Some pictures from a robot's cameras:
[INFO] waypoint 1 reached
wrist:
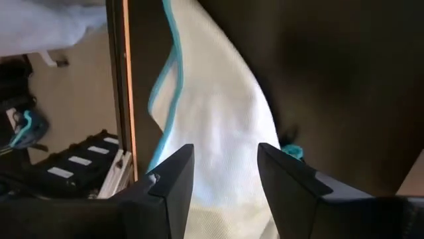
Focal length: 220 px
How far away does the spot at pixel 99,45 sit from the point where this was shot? 1196 millimeters
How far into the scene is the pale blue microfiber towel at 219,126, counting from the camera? 178 millimeters
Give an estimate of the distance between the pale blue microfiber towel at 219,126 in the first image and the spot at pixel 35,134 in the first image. 1769 millimeters
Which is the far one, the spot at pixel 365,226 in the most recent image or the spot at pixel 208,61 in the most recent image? the spot at pixel 208,61 in the most recent image
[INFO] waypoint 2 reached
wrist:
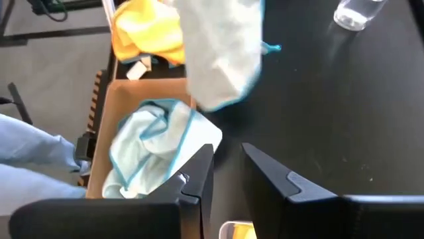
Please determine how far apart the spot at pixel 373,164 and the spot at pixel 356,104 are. 121 millimeters
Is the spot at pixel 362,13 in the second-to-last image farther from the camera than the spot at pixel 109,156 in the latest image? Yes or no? no
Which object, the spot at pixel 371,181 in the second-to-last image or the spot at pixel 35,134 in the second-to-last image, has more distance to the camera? the spot at pixel 35,134 in the second-to-last image
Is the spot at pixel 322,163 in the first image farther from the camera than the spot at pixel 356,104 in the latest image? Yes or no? no
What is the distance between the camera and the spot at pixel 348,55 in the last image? 476 millimeters
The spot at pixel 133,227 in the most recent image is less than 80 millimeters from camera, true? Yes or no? yes
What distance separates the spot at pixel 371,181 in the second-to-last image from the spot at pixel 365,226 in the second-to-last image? 180 millimeters
